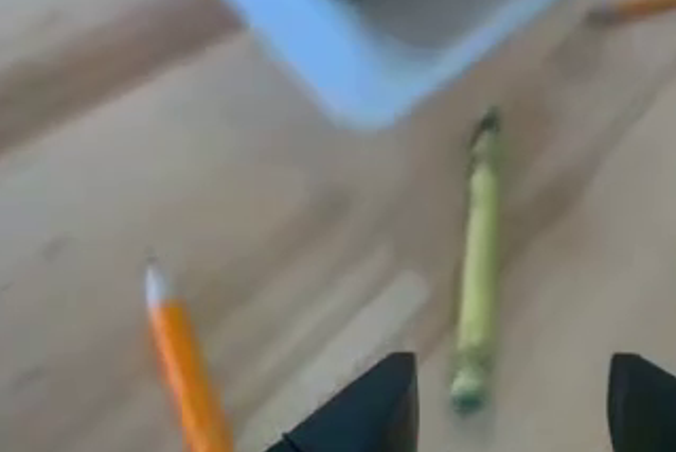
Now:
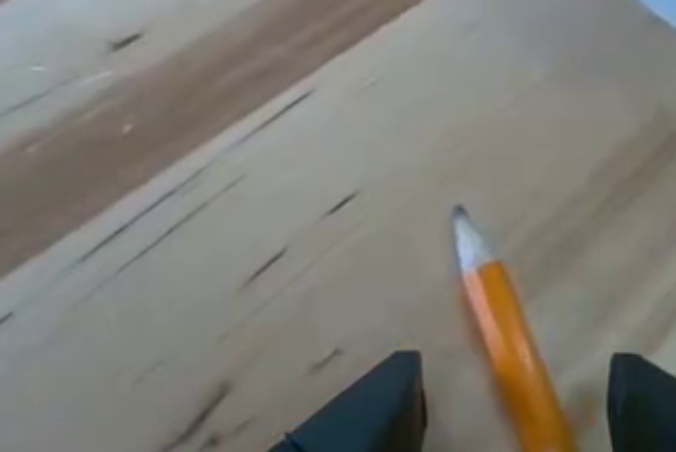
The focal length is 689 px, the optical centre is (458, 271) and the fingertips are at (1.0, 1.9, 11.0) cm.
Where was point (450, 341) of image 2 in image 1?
[134, 363]
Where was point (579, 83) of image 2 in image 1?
[263, 163]
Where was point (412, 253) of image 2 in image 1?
[104, 294]
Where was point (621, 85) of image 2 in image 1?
[297, 167]
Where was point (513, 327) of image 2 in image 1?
[189, 352]
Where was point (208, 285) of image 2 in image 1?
out of view
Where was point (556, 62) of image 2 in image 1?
[244, 145]
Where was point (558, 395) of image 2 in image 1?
[222, 404]
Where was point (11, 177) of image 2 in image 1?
out of view
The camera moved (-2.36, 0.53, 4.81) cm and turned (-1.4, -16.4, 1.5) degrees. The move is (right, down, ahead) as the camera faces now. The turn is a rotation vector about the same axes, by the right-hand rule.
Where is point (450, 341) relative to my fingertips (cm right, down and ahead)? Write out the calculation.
Match in image 1: (134, 363)
Lens distortion: small
Corrected for the turn = (134, 363) rotated by (1.4, 16.4, -1.5) degrees = (354, 344)
Shift in x = 354 − 450 = -96 px
Pixels from centre = 354 − 458 = -104 px
Depth = (focal length × move right − pixels from centre × move ahead) / shift = (689 × (-2.36) − (-104) × 4.81) / (-96) = (-1626.04 − (-500.24)) / (-96) = -1125.8 / (-96) = 11.7 cm
Right of the camera = (x − centre x) × depth / focal length = (450 − 458) × 11.7 / 689 = -0.1 cm
Down from the camera = (y − centre y) × depth / focal length = (341 − 271) × 11.7 / 689 = 1.2 cm
From the fingertips = (right, down, depth) − fingertips = (-0.1, 1.2, 11.7) − (1.0, 1.9, 11.0) = (-1.1, -0.7, 0.7) cm
Between the fingers? maybe
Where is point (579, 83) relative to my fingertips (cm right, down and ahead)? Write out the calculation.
Match in image 1: (263, 163)
Lens distortion: small
Corrected for the turn = (263, 163) rotated by (1.4, 16.4, -1.5) degrees = (462, 153)
Shift in x = 462 − 579 = -117 px
Pixels from centre = 462 − 458 = 4 px
Depth = (focal length × move right − pixels from centre × move ahead) / shift = (689 × (-2.36) − 4 × 4.81) / (-117) = (-1626.04 − 19.24) / (-117) = -1645.28 / (-117) = 14.1 cm
Right of the camera = (x − centre x) × depth / focal length = (579 − 458) × 14.1 / 689 = 2.5 cm
Down from the camera = (y − centre y) × depth / focal length = (83 − 271) × 14.1 / 689 = -3.8 cm
From the fingertips = (right, down, depth) − fingertips = (2.5, -3.8, 14.1) − (1.0, 1.9, 11.0) = (1.5, -5.7, 3.1) cm
Between the fingers? no
